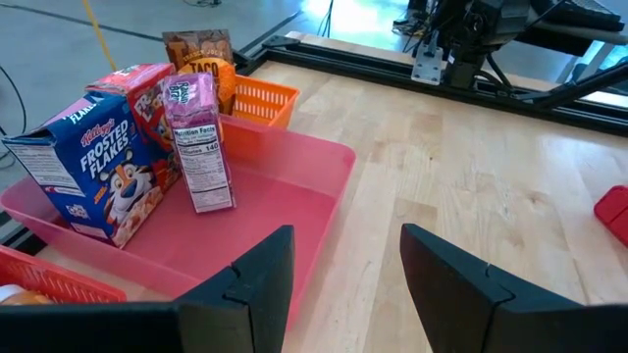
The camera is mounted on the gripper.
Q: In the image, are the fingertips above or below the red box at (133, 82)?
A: In the image, the fingertips are below the red box at (133, 82).
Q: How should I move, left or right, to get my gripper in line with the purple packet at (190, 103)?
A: Left, I think.
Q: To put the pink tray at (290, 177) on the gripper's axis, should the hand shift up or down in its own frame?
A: Shift down.
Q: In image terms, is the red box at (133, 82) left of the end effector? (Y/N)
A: Y
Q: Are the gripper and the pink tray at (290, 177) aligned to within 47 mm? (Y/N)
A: N
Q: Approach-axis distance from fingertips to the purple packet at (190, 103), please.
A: Something like 16 cm.
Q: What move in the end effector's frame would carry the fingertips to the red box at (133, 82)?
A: You'd move 17 cm left, 4 cm up and 19 cm forward.
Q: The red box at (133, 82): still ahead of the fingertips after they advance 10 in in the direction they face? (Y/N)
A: N
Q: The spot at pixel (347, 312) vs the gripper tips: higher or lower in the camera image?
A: In the camera image, the spot at pixel (347, 312) appears lower than the gripper tips.
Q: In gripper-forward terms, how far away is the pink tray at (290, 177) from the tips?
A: About 26 cm, forward only.
